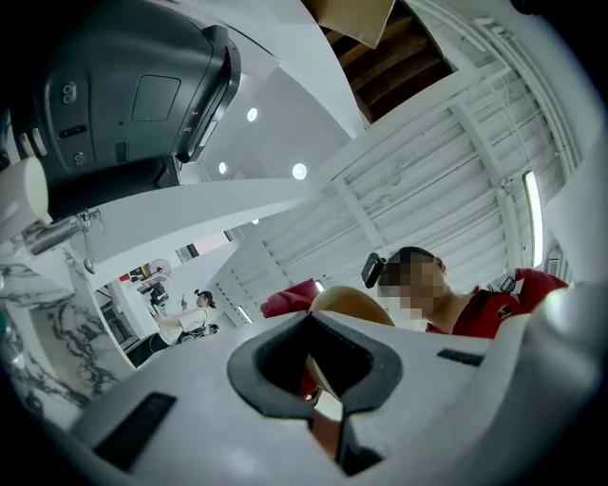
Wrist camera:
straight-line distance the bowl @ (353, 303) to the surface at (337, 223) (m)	1.96
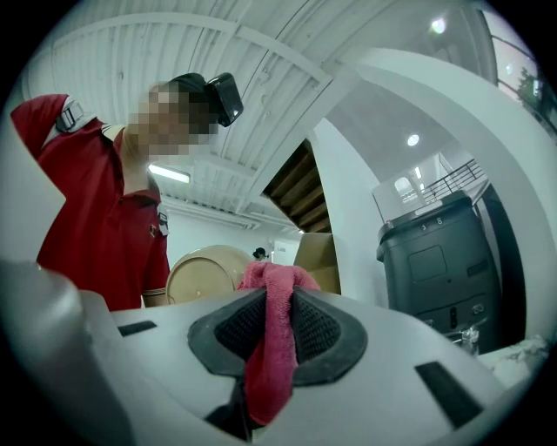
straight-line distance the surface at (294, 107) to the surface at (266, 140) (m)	0.63
